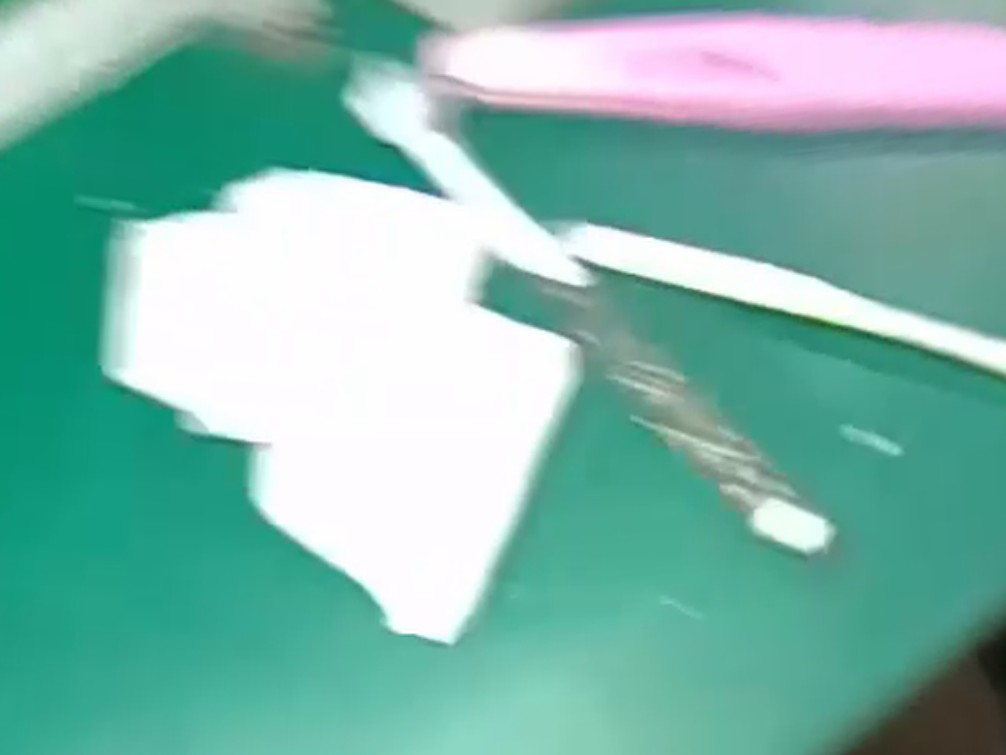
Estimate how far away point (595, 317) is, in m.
0.35
